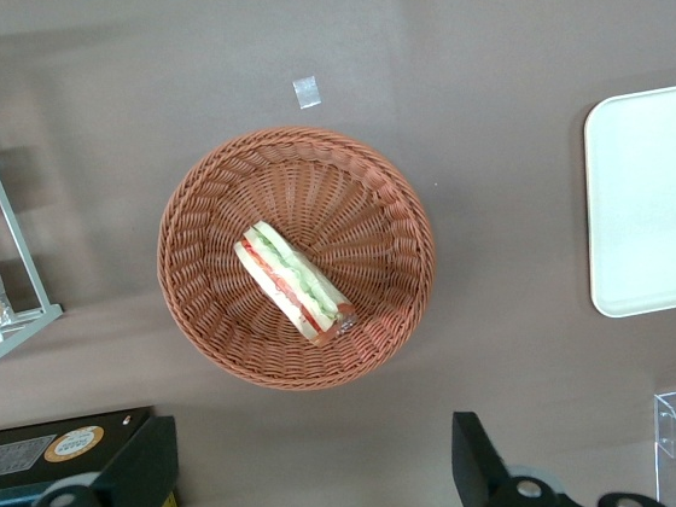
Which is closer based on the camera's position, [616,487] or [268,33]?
[268,33]

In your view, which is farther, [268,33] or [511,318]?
[511,318]

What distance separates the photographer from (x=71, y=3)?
48.7 cm

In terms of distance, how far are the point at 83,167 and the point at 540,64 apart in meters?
0.520

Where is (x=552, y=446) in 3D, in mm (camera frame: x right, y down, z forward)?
(290, 261, 627)

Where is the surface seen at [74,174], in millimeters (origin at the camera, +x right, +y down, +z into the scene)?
(-298, -89, 531)

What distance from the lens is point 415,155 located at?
20.81 inches

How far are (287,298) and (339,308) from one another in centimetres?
5.3

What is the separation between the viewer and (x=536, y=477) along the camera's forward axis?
10.3cm

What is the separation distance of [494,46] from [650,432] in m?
0.545

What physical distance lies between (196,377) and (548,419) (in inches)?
18.31

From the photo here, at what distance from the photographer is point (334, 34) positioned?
19.55 inches

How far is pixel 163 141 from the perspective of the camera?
0.523m

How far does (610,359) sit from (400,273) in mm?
308

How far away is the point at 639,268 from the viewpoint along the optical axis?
22.09 inches

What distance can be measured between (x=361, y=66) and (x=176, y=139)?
21.9 centimetres

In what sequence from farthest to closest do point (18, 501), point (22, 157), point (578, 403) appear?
point (578, 403)
point (22, 157)
point (18, 501)

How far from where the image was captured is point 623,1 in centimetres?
48.9

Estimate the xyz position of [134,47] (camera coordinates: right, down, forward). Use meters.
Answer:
(-0.217, -0.219, 0.498)

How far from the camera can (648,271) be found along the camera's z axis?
0.562 metres

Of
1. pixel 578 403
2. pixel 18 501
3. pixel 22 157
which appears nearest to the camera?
pixel 18 501

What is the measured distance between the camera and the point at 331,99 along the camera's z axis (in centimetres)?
51.3

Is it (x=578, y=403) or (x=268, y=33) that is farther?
(x=578, y=403)
